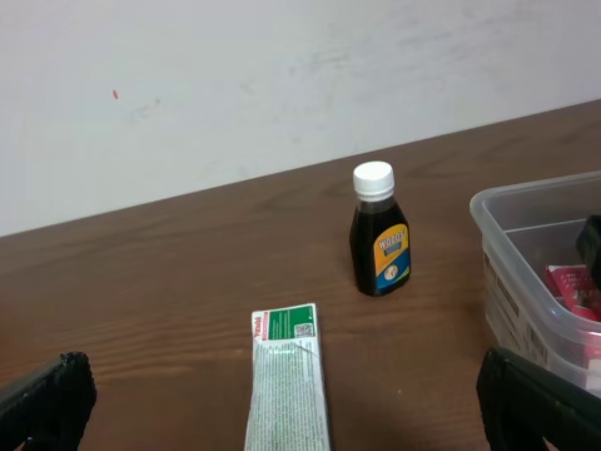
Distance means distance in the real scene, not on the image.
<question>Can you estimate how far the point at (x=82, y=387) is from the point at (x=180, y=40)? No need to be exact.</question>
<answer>Best guess: 52 cm.</answer>
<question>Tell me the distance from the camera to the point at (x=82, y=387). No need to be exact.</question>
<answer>The point at (x=82, y=387) sits about 9 cm away.</answer>
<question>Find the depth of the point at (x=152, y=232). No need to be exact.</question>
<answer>It's roughly 54 cm from the lens.</answer>
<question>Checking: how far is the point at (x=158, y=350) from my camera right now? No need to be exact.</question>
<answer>It's 35 cm away.</answer>
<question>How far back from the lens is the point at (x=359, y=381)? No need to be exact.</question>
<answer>Looks like 29 cm.</answer>
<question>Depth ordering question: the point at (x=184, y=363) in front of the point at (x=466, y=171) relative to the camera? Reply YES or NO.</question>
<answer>YES.</answer>
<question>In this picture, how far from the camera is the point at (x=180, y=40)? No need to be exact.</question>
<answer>It's roughly 52 cm from the lens.</answer>
